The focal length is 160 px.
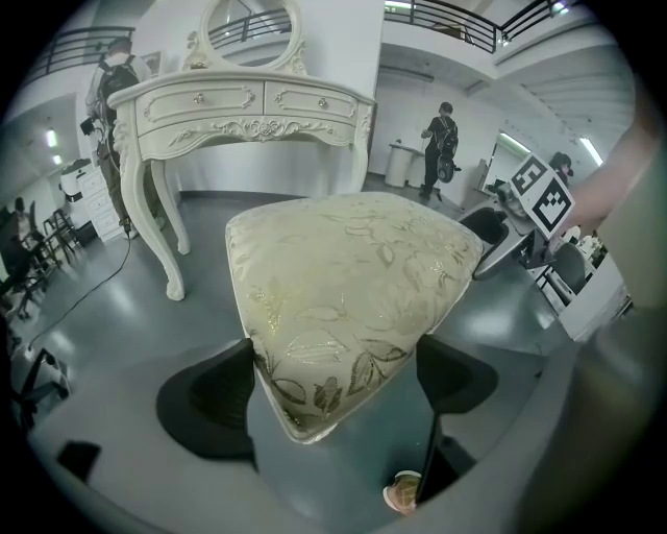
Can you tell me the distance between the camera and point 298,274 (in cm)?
11.2

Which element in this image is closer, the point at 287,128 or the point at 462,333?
the point at 287,128

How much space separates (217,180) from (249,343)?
1942 millimetres

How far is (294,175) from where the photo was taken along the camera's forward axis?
1.218m

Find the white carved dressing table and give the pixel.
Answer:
(245, 110)

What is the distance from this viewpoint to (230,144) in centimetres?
107.7

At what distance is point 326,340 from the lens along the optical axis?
0.085m

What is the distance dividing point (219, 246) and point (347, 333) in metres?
1.002

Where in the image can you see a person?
(443, 141)

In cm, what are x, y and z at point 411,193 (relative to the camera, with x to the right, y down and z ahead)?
(142.9, -132.7, 267.8)

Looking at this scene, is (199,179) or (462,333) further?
(199,179)

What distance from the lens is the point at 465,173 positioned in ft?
9.665

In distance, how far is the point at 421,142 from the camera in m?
2.733

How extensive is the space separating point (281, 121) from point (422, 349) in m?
0.685

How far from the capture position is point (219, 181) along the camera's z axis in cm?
132.3

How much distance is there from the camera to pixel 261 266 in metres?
0.118

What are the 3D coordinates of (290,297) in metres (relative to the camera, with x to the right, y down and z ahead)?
(-0.030, 0.023, 0.102)

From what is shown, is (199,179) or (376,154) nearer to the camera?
(199,179)

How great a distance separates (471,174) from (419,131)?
1.723 m
